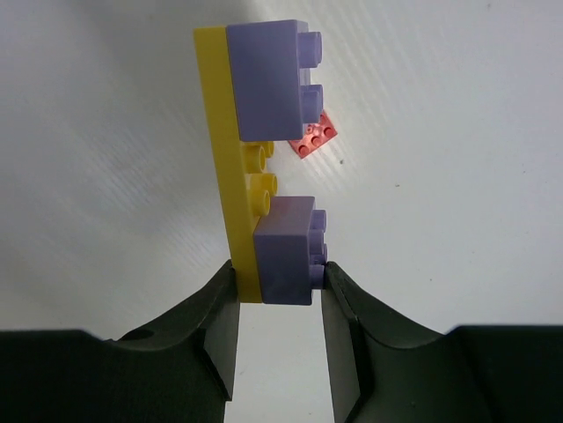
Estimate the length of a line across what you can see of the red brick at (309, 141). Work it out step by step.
Real size ≈ 2.4 cm
Opposite edges: (296, 153), (331, 122)
Apparent size = √((331 - 296)² + (153 - 122)²) = 47 px
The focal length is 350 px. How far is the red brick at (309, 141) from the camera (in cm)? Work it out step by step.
Distance from the camera = focal length · real size / apparent size = 350 · 2.4 / 47 = 17.9 cm
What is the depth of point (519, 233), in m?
0.251
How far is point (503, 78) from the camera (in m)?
0.195
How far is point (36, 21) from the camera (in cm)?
14.4
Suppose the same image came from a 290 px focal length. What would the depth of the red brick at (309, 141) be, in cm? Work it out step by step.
Distance from the camera = focal length · real size / apparent size = 290 · 2.4 / 47 = 14.8 cm
